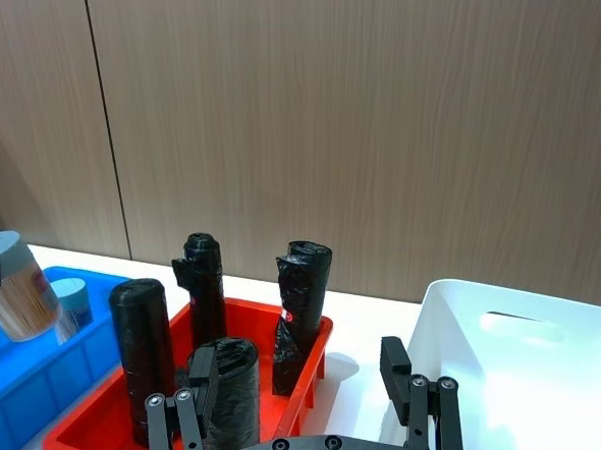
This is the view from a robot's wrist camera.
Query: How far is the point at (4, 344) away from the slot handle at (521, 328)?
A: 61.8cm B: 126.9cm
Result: A
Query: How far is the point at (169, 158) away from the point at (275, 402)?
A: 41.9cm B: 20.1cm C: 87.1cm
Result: A
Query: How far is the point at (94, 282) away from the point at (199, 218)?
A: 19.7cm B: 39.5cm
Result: A
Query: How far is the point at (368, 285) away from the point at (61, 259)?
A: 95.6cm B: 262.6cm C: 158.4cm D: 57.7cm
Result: D
